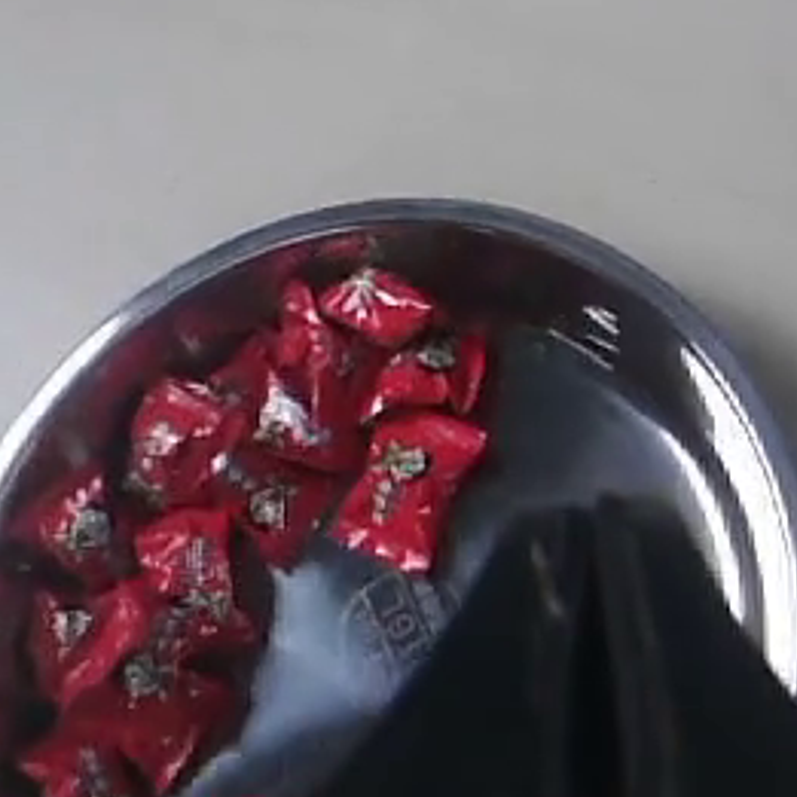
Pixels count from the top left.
length (the candy @ (419, 453))	42 millimetres.
the candy @ (419, 453) grip opening	25 millimetres.
the candy @ (419, 453) camera range	423 millimetres.
the steel bowl @ (618, 392) camera range	436 millimetres.
